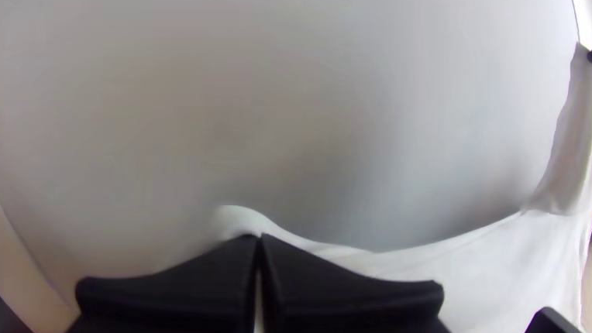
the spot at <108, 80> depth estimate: 323 millimetres
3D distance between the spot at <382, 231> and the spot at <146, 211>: 448 millimetres
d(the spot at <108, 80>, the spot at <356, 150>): 414 millimetres
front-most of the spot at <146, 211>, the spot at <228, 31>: the spot at <228, 31>
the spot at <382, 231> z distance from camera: 506 millimetres
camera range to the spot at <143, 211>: 410 millimetres
